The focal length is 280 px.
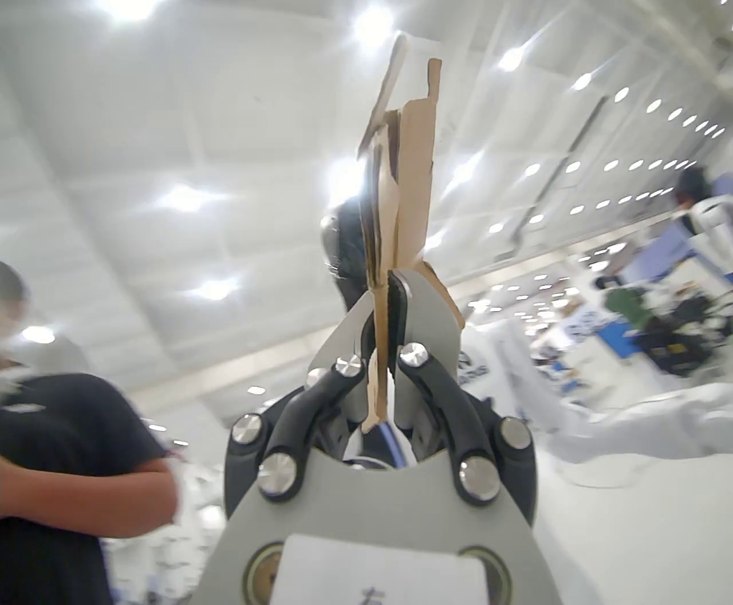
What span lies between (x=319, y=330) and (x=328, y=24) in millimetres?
5126

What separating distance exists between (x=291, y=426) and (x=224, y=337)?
20.995ft

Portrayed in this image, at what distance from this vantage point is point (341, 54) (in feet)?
10.97

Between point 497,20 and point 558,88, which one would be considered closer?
point 497,20

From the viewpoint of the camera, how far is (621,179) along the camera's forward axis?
18.930 ft

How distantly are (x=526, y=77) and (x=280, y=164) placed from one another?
12.702ft

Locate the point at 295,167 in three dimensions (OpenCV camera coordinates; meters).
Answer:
(-1.195, -1.859, 4.036)

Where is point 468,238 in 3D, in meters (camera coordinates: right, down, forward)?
(2.048, -1.186, 6.103)

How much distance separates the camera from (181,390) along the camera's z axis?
4814 millimetres

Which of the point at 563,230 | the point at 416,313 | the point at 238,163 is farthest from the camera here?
the point at 563,230

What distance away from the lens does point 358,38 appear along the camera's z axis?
3.29m

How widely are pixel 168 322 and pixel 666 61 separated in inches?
382.81

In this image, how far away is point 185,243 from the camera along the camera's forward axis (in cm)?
411.6

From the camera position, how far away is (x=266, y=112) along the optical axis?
3.45 meters

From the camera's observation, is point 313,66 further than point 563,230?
No

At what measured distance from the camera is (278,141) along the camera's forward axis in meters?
3.72

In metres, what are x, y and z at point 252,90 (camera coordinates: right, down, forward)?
(-1.522, -2.490, 3.239)

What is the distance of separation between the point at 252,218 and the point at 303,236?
2.860 feet

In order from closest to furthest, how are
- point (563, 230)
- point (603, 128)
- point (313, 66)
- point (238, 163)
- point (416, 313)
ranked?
point (416, 313)
point (313, 66)
point (238, 163)
point (603, 128)
point (563, 230)

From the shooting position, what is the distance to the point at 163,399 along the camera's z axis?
15.148 feet

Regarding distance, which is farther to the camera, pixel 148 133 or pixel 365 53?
pixel 365 53

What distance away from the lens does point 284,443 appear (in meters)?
0.07

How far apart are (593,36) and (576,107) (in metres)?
1.01
